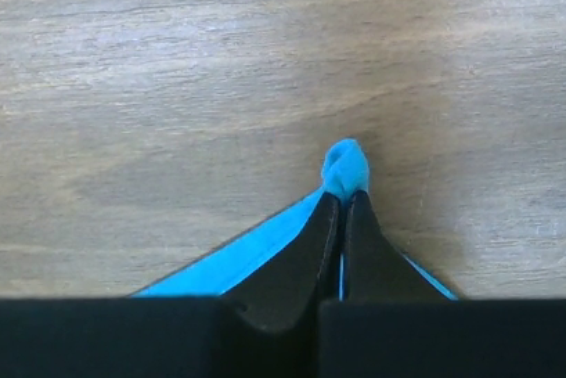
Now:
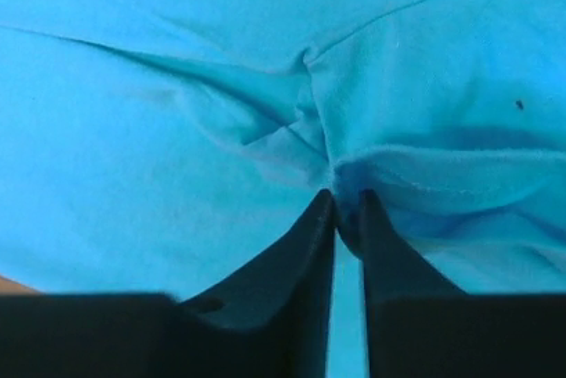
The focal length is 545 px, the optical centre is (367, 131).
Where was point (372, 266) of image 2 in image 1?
on the gripper
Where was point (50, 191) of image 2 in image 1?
out of view
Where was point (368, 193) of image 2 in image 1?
on the gripper
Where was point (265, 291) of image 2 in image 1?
on the gripper
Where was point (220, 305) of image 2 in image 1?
on the gripper
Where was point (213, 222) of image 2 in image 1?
out of view
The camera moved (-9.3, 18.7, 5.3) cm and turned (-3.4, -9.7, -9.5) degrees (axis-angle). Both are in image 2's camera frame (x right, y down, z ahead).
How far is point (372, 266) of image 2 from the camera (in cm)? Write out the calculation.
Same point in image 1: it moves with the camera, so can't triangulate
Estimated depth ≈ 9.3 cm
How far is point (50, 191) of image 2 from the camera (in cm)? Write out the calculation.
Same point in image 1: out of view, so can't triangulate
Estimated depth ≈ 21.3 cm
